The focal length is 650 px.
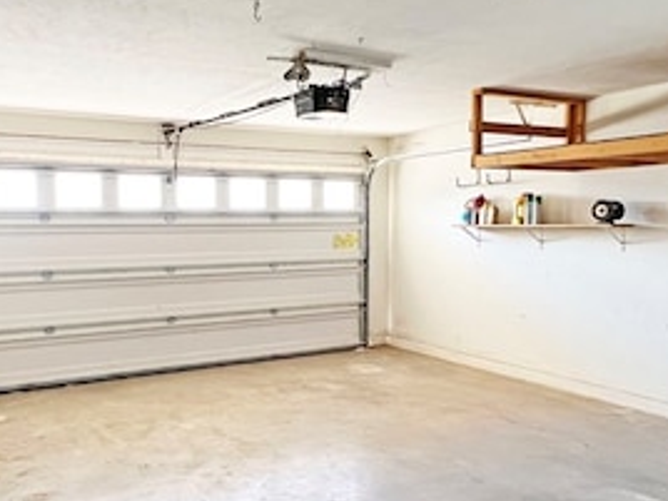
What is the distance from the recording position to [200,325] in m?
6.36

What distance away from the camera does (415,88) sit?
4.71 meters

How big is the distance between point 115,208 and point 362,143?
2.85 m

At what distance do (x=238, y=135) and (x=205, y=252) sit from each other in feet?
3.98

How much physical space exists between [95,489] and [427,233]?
4.57m

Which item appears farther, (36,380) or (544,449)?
(36,380)

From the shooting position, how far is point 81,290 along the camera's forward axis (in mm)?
5742

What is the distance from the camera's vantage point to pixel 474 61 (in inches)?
153

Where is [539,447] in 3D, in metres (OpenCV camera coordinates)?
(1.28, 1.25, 4.08)

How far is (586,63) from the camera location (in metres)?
4.02

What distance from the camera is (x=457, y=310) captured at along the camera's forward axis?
6.62 metres

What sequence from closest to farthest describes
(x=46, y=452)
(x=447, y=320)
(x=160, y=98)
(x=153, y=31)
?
1. (x=153, y=31)
2. (x=46, y=452)
3. (x=160, y=98)
4. (x=447, y=320)

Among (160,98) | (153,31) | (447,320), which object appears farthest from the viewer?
(447,320)

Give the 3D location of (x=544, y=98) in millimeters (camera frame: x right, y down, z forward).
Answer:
(1564, -1120, 5021)

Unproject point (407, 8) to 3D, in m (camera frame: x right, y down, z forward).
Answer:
(0.31, -1.05, 2.94)

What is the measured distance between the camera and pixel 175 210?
20.4ft

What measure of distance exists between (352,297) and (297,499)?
4.19m

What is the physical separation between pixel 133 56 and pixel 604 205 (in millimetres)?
3516

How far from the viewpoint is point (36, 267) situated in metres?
5.54

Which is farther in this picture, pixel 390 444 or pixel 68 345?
pixel 68 345

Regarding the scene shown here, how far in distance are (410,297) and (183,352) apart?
2.57 meters

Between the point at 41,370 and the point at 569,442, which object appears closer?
the point at 569,442

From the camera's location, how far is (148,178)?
6.10 m
